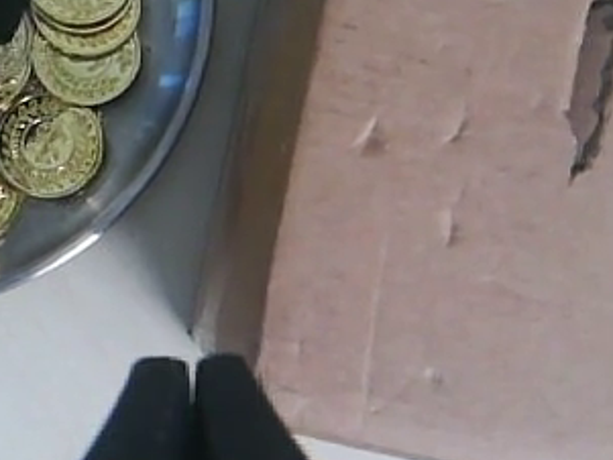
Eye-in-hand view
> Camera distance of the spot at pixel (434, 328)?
about 23.2cm
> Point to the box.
(552, 112)
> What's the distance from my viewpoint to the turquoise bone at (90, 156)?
I don't see the turquoise bone anywhere in the frame.
